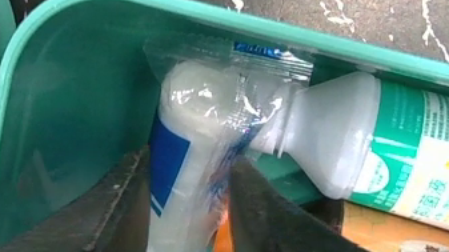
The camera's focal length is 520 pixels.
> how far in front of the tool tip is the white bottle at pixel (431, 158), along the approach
0.3 in
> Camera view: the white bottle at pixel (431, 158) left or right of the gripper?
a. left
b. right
b
